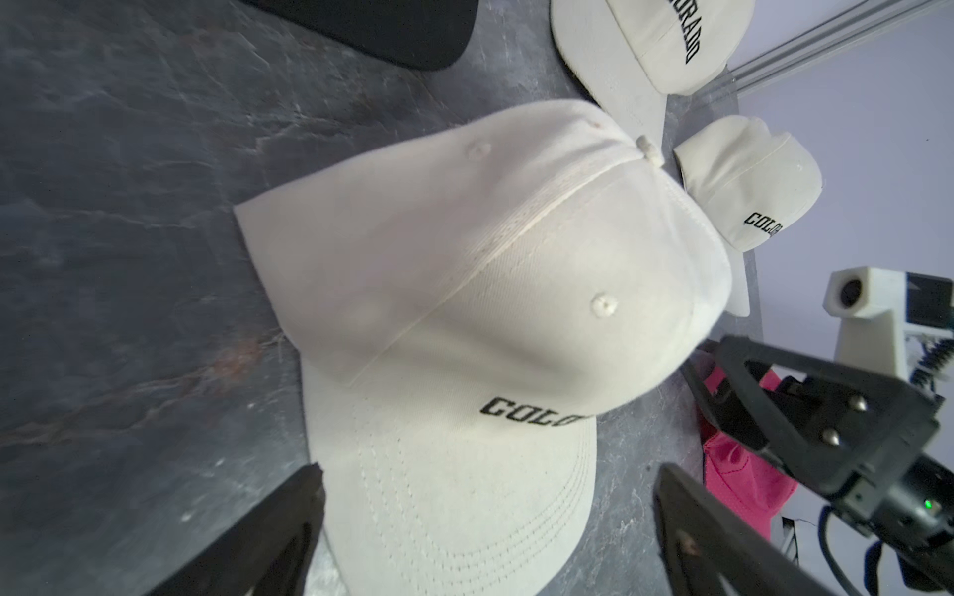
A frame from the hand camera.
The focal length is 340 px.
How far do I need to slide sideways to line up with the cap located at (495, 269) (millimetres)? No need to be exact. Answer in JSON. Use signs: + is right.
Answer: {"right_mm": 4}
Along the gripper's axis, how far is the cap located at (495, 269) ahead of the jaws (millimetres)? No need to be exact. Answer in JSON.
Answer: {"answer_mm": 29}
